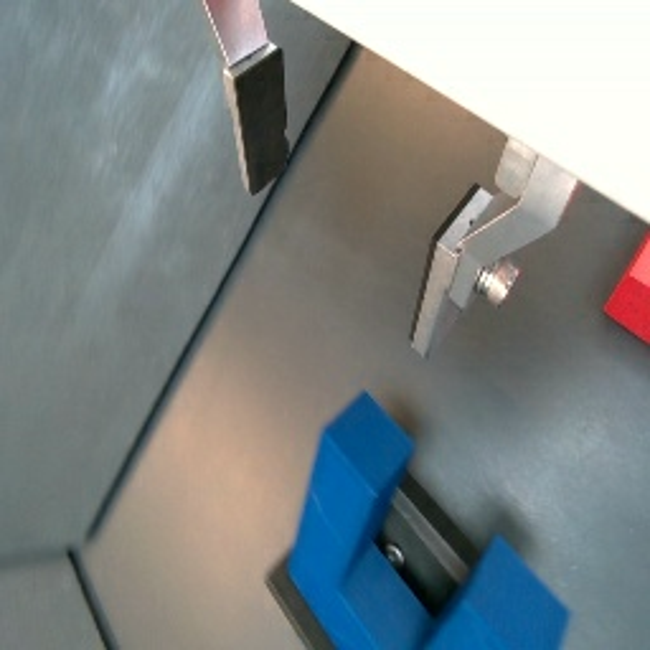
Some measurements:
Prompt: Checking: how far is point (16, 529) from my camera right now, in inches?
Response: Its depth is about 12.3 inches.

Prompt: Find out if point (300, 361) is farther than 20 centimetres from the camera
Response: Yes.

